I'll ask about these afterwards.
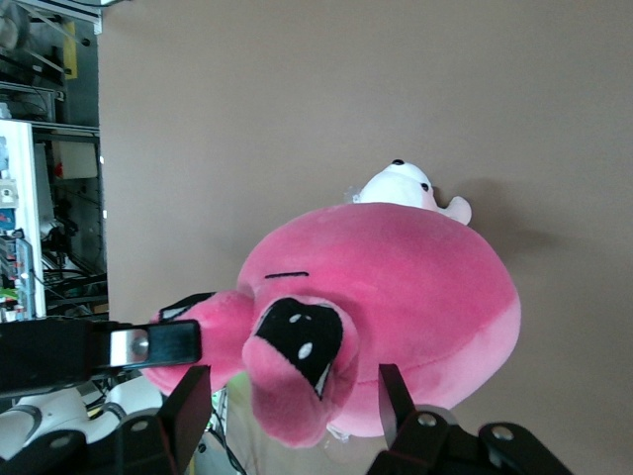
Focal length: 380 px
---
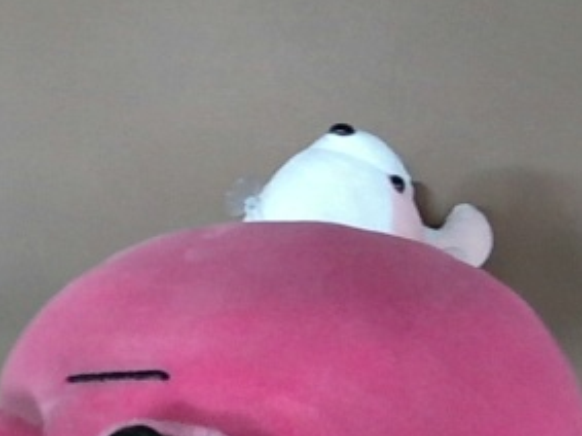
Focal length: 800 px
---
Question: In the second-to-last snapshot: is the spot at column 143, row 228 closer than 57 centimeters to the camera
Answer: no

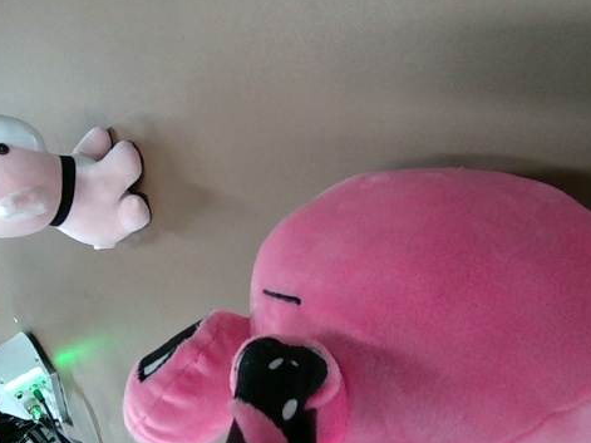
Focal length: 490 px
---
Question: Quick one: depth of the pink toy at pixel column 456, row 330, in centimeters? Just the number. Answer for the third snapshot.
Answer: 16.3

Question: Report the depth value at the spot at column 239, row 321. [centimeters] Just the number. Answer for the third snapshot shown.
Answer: 19.2

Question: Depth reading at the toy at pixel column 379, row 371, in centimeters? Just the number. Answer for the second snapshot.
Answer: 18.7

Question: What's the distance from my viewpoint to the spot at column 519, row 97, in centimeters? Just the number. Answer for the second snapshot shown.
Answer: 53.4

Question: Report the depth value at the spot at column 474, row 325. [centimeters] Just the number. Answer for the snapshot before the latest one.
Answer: 21.1

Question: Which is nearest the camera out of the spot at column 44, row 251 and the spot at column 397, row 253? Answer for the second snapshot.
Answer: spot at column 397, row 253

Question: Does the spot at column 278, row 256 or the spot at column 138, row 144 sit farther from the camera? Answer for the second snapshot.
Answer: spot at column 138, row 144

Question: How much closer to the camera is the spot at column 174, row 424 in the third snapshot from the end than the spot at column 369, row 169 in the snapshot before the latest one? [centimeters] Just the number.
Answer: 32.6

